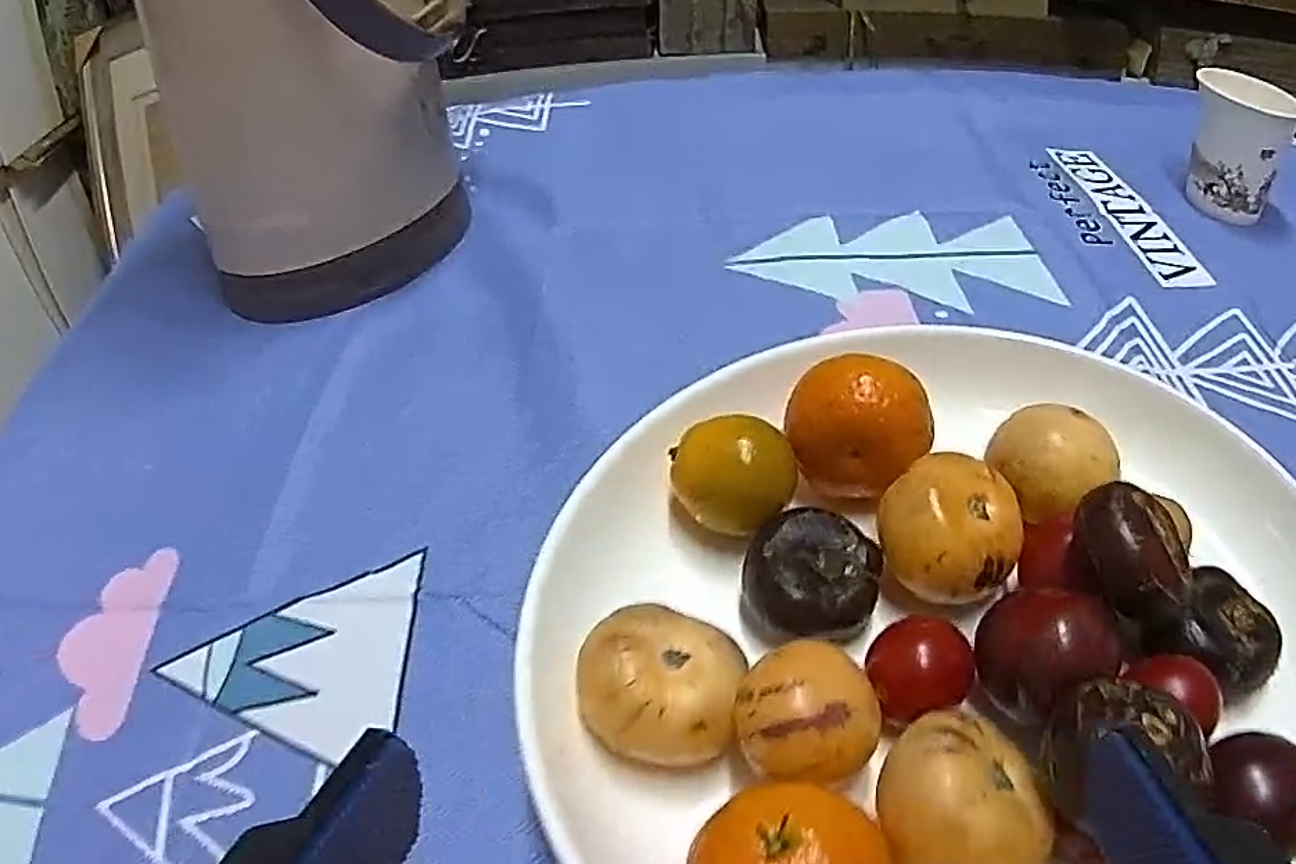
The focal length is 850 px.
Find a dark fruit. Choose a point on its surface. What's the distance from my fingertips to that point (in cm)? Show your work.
Where the fingertips would meet: pixel (754, 718), depth ≈ 13.1 cm
Dark fruit: pixel (810, 569), depth ≈ 23.9 cm
Ahead = object depth − fingertip depth = 23.9 − 13.1 = 10.8 cm
Right of the fingertips ≈ 1.5 cm
Down from the fingertips ≈ -1.4 cm
Total distance = √(ahead² + right² + down²) = √(10.8² + 1.5² + (-1.4)²) = 11.0 cm
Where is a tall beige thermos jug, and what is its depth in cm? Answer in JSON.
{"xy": [302, 6], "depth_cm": 29.1}
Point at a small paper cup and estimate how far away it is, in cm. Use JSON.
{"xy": [1241, 137], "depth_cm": 41.1}
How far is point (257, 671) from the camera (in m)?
0.25
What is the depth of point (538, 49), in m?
1.22
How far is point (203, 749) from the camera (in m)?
0.23
